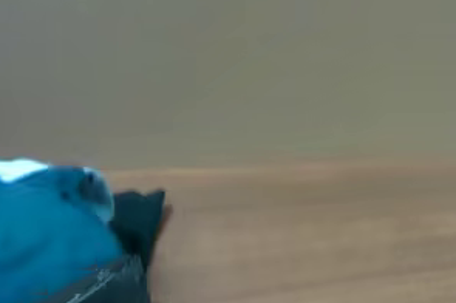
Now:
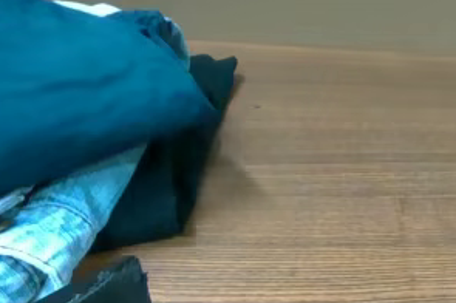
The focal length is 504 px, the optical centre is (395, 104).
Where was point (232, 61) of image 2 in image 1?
[159, 194]
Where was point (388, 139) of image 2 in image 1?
[320, 261]
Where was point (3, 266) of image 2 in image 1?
out of view
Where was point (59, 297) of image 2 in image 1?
on the gripper
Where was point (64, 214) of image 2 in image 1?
out of view
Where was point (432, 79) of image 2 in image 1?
[361, 188]
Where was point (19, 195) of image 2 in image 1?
out of view
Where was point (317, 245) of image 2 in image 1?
out of view
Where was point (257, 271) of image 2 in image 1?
out of view
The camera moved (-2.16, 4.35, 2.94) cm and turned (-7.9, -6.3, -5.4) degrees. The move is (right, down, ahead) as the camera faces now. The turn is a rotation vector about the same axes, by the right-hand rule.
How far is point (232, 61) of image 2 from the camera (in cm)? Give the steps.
Same point in image 1: (159, 194)
Lens distortion: small
Without the rotation = (159, 194) rotated by (7.9, 6.3, 5.4) degrees = (222, 103)
Parallax in y = 103 − 61 = 42 px
Pixels from centre = 103 − 104 = -1 px
Depth = (focal length × move down − pixels from centre × move ahead) ÷ parallax = (504 × 4.35 − (-1) × 2.94) ÷ 42 = (2192.4 − (-2.94)) ÷ 42 = 2195.34 ÷ 42 = 52.3 cm
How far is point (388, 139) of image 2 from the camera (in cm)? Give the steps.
Same point in image 1: (320, 261)
Lens distortion: small
Without the rotation = (320, 261) rotated by (7.9, 6.3, 5.4) degrees = (367, 181)
Parallax in y = 181 − 139 = 42 px
Pixels from centre = 181 − 104 = 77 px
Depth = (focal length × move down − pixels from centre × move ahead) ÷ parallax = (504 × 4.35 − 77 × 2.94) ÷ 42 = (2192.4 − 226.38) ÷ 42 = 1966.02 ÷ 42 = 46.8 cm
